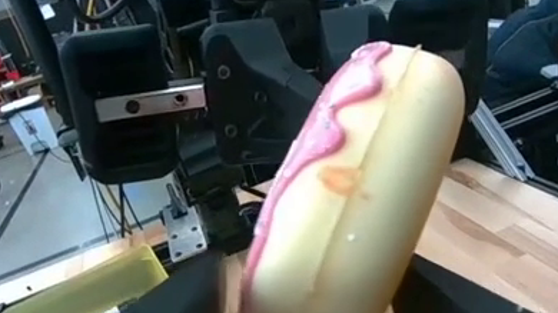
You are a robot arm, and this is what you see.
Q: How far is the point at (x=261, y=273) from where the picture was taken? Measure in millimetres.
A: Estimated at 82 mm.
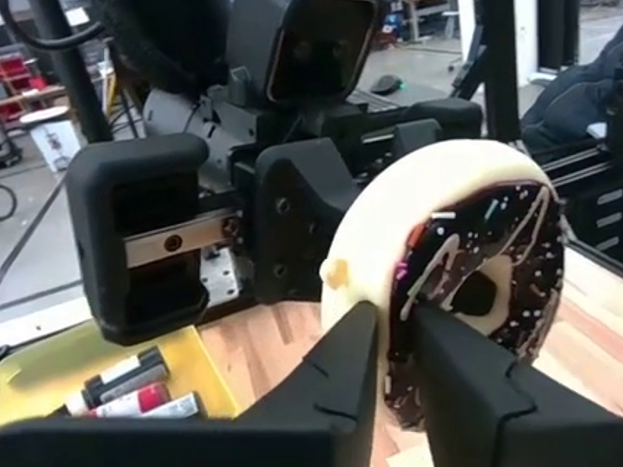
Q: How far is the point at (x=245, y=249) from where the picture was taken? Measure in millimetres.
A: Estimated at 171 mm.
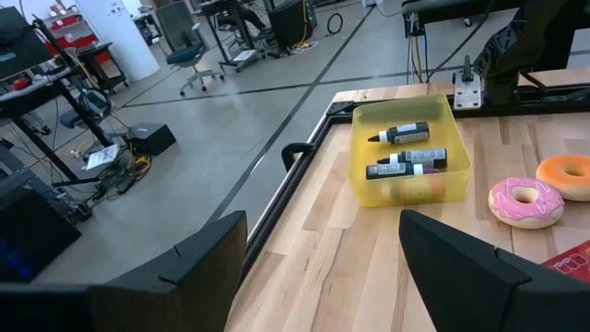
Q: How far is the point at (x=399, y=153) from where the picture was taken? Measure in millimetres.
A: Estimated at 596 mm.
